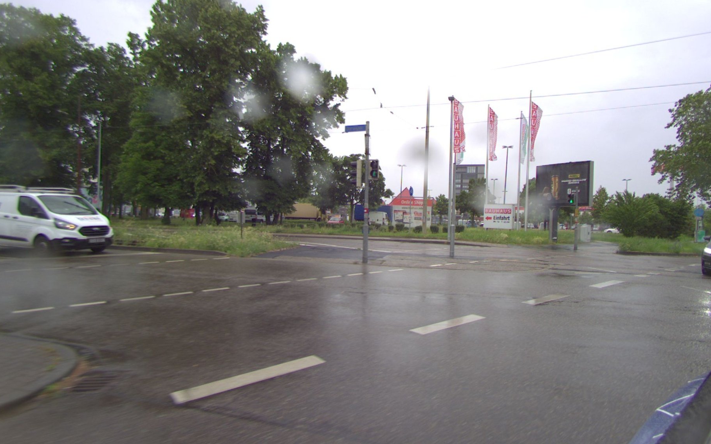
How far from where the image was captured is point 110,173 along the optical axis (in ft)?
143

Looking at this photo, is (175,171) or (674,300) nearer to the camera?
(674,300)

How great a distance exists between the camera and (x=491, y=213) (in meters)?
33.4

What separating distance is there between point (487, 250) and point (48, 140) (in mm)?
46331

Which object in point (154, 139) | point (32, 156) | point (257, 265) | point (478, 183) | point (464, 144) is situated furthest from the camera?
point (478, 183)

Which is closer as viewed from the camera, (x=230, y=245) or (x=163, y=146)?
(x=230, y=245)

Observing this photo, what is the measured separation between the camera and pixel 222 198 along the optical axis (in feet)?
123

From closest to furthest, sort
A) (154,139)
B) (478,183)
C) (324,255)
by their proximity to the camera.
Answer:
(324,255) → (154,139) → (478,183)

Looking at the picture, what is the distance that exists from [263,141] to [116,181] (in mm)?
13899

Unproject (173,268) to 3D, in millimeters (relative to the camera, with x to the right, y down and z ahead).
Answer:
(-4761, 1167, 10188)

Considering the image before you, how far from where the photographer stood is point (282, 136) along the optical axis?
141 feet

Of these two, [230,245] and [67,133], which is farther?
[67,133]

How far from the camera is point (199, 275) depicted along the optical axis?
912 centimetres

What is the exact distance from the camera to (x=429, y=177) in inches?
1057

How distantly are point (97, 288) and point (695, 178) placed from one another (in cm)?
4147

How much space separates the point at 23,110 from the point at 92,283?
49.6 meters

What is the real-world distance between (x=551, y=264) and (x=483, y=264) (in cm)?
249

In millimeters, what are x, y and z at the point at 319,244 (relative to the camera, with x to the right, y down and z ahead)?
(-1776, 1071, 19220)

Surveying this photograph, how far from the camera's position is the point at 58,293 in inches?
279

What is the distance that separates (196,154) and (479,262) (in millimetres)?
28259

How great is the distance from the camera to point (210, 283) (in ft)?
26.9

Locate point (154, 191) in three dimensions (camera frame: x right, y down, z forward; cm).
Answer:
(-1757, -259, 3410)

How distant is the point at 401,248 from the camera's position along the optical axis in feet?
59.6
